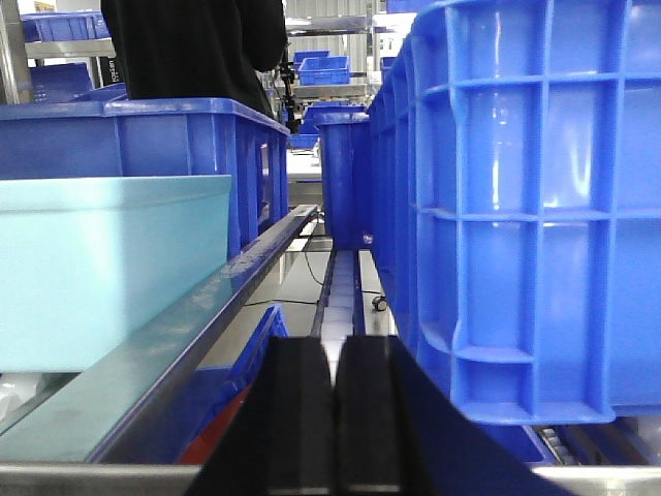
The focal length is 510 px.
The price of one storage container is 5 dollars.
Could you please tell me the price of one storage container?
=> 5 dollars
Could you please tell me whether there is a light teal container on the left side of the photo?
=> Yes, there is a light teal container on the left.
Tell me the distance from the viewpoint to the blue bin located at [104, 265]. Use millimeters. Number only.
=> 281
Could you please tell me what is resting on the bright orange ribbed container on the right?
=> The ribbed container on the right is actually blue, not orange.
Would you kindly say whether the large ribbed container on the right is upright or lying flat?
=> It appears to be upright, with its ribbed face standing vertically.
